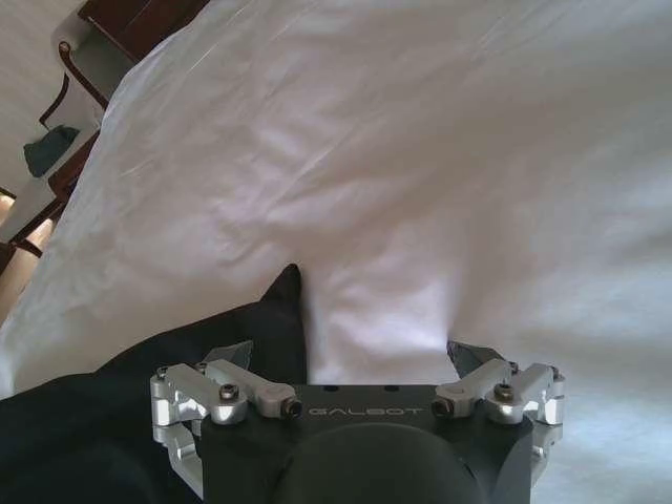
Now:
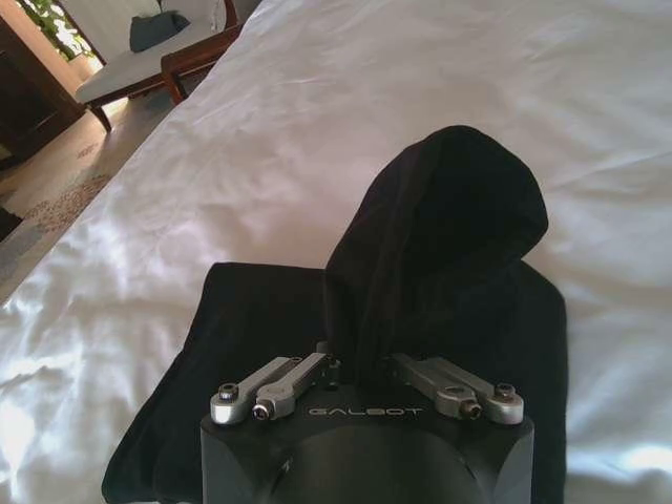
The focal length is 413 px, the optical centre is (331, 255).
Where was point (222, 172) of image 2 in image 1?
[79, 277]
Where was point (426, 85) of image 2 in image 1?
[208, 143]
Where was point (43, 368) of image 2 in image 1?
out of view
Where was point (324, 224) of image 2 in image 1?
[146, 291]
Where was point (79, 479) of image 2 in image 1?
out of view
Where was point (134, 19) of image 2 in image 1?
[26, 147]
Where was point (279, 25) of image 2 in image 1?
[120, 120]
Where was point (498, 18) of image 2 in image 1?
[252, 65]
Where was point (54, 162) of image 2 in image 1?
[0, 307]
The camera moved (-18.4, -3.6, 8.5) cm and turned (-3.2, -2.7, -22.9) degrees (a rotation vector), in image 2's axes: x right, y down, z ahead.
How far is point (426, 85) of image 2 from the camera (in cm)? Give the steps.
Same point in image 1: (208, 143)
Lens distortion: small
With the camera's turn undone = (208, 143) rotated by (3.2, 2.7, 22.9) degrees = (284, 84)
Shift in x = 284 - 426 = -142 px
Pixels from centre = 284 - 331 = -47 px
Depth = (focal length * move right - pixels from centre * move ahead) / shift = (413 * (-18.4) - (-47) * 8.5) / (-142) = (-7599.2 - (-399.5)) / (-142) = -7199.7 / (-142) = 50.7 cm
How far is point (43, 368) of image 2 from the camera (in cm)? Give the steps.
Same point in image 1: out of view, so can't triangulate
Estimated depth ~ 42.2 cm
